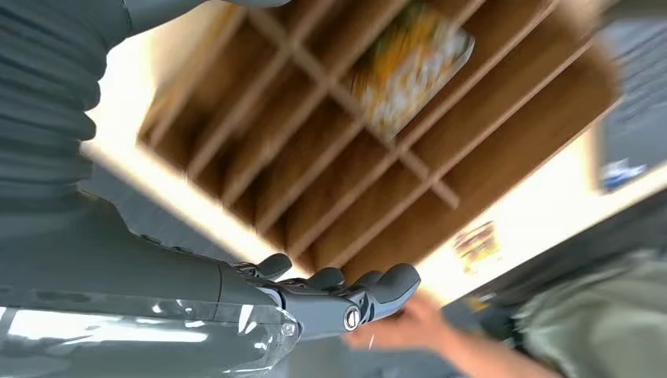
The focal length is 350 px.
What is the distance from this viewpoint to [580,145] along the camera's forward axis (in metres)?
0.413

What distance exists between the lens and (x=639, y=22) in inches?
12.17

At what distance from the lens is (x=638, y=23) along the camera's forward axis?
1.014 feet
